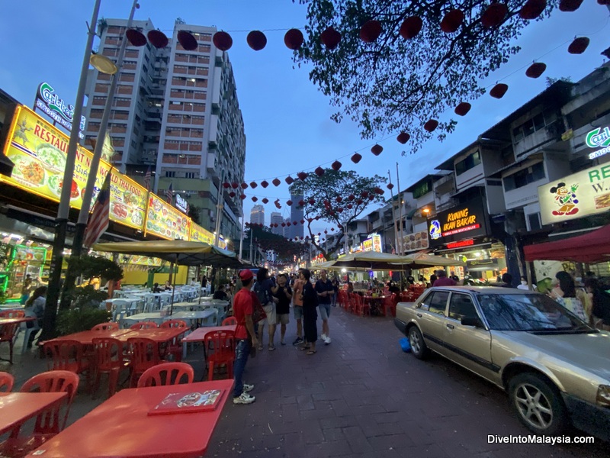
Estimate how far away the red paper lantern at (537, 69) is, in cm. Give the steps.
Opposite edges: (525, 70), (545, 70)
Real span ≈ 31.9 cm
Apparent span = 545 − 525 = 20 px
Focal length ≈ 270 px
Depth = focal length × real span / apparent span = 270 × 31.9 / 20 = 430.6 cm
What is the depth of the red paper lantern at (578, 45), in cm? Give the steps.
Opposite edges: (568, 45), (588, 45)
Real span ≈ 30.0 cm
Apparent span = 588 − 568 = 20 px
Depth = focal length × real span / apparent span = 270 × 30.0 / 20 = 405.0 cm
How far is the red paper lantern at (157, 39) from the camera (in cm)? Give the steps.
Opposite edges: (147, 39), (168, 39)
Real span ≈ 34.1 cm
Apparent span = 168 − 147 = 21 px
Depth = focal length × real span / apparent span = 270 × 34.1 / 21 = 438.4 cm
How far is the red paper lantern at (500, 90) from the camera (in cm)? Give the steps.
Opposite edges: (489, 90), (507, 90)
Real span ≈ 31.5 cm
Apparent span = 507 − 489 = 18 px
Depth = focal length × real span / apparent span = 270 × 31.5 / 18 = 472.5 cm
